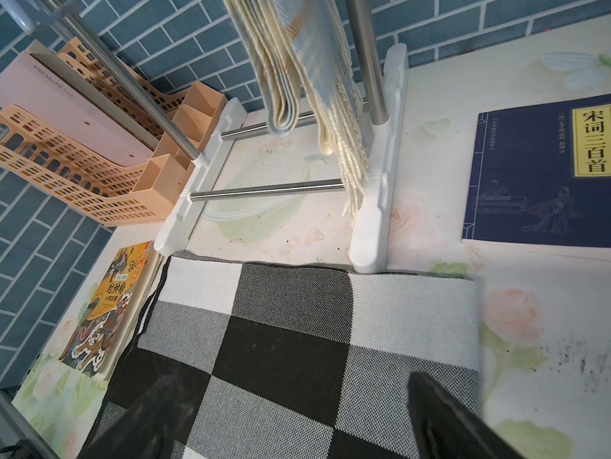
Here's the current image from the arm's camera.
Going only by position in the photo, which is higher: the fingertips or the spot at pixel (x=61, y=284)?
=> The spot at pixel (x=61, y=284)
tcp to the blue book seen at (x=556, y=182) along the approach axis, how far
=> Roughly 0.203 m
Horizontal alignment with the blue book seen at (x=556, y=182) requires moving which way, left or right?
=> Right
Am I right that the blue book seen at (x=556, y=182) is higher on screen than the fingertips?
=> Yes
